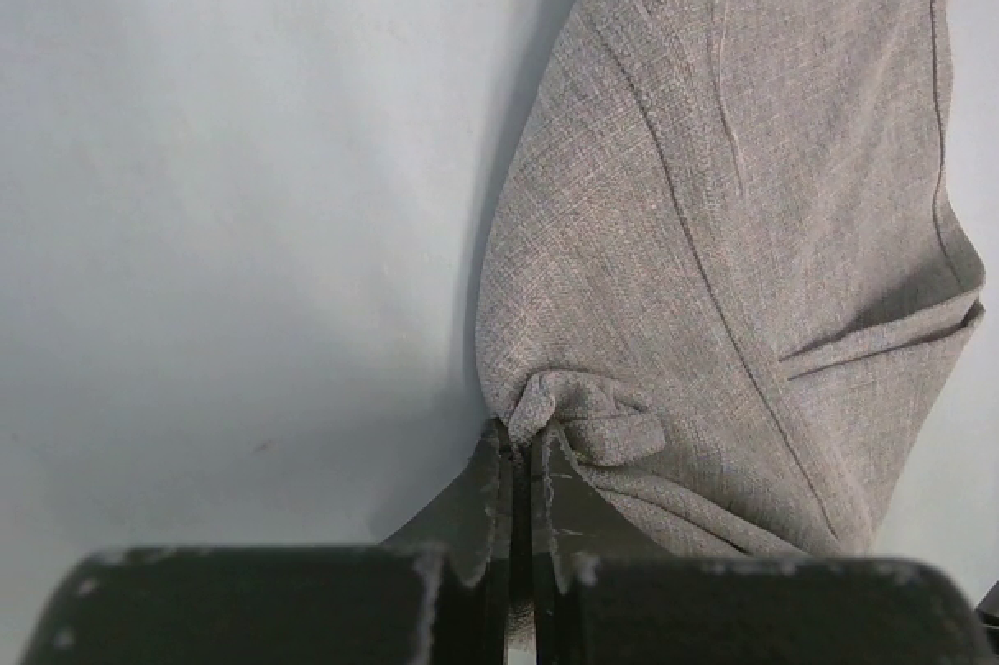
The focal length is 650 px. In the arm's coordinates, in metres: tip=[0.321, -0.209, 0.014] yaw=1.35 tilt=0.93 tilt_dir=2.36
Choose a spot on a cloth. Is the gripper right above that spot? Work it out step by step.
Cloth: pixel (731, 271)
Going straight down, the gripper lands at: (496, 424)
Offset right in the picture ≈ 0.073 m
Offset up in the picture ≈ 0.037 m
Picture right, in the arm's axes = (cos(yaw), sin(yaw)) = (cos(1.35), sin(1.35)) = (0.219, 0.976)
Picture up, in the arm's axes = (-sin(yaw), cos(yaw)) = (-0.976, 0.219)
Move = offset right × picture right + offset up × picture up = 0.073 × (0.219, 0.976) + 0.037 × (-0.976, 0.219) = (-0.020, 0.079) m
Goal = tip + move = (0.321, -0.209) + (-0.020, 0.079) = (0.301, -0.130) m
Length of the move = √((-0.020)² + 0.079²) = 0.081 m
Lined up (within 0.02 m)? 0.081 ≥ 0.02, so no
